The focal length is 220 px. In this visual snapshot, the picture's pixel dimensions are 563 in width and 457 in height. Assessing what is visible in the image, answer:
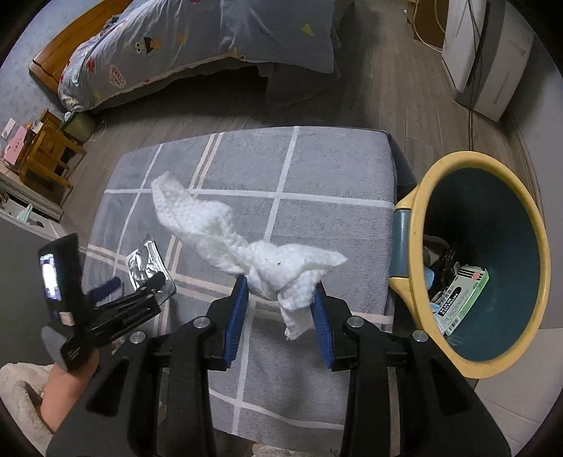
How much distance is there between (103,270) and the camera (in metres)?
0.280

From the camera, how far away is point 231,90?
70.7cm

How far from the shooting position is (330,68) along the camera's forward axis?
41.4cm

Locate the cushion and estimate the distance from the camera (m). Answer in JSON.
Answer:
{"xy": [317, 169], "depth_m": 0.246}

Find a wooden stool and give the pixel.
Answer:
(46, 155)

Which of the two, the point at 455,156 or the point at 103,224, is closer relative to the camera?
the point at 455,156

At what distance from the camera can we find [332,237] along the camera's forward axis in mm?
216

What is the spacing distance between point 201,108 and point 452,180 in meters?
0.834

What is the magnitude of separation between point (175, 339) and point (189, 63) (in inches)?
30.31

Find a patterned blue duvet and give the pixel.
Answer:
(197, 46)

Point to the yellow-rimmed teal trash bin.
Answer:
(475,260)

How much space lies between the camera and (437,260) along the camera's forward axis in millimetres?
283

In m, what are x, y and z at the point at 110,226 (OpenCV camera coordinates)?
(-0.306, -0.007, 0.306)

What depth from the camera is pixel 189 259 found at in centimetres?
24.9

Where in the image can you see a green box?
[461,299]

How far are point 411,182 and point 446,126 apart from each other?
38.8cm

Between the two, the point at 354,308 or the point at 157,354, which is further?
the point at 354,308

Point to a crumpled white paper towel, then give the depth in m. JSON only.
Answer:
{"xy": [271, 266], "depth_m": 0.107}

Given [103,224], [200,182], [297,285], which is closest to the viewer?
[297,285]

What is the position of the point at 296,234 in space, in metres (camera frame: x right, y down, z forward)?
(0.019, 0.005, 0.227)

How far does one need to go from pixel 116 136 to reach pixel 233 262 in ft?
4.128

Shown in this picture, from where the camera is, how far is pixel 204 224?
4.46 inches

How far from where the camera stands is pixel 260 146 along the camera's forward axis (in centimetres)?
27.7
